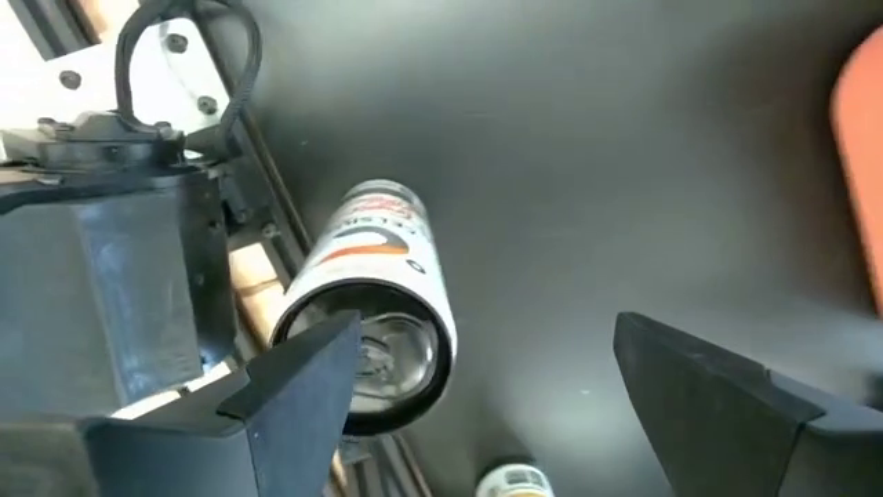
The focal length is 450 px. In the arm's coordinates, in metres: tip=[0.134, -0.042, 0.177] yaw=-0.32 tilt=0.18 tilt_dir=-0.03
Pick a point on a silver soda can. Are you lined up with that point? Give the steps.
Silver soda can: pixel (373, 269)
Where the gripper would land: (430, 231)
Error right in the image ≈ -0.027 m
Error up in the image ≈ 0.007 m (as if seen from straight overhead; perspective puts the point's pixel below the landing spot)
Image right, in the arm's axes = (cos(yaw), sin(yaw)) = (cos(-0.32), sin(-0.32)) = (0.949, -0.315)
Image up, in the arm's axes = (-sin(yaw), cos(yaw)) = (0.315, 0.949)
Move = error right × image right + error up × image up = -0.027 × (0.949, -0.315) + 0.007 × (0.315, 0.949) = (-0.023, 0.015) m
Goal = tip + move = (0.134, -0.042) + (-0.023, 0.015) = (0.111, -0.027) m
Length of the move = √((-0.023)² + 0.015²) = 0.027 m
Lined up (within 0.02 m)? 0.027 ≥ 0.02, so no
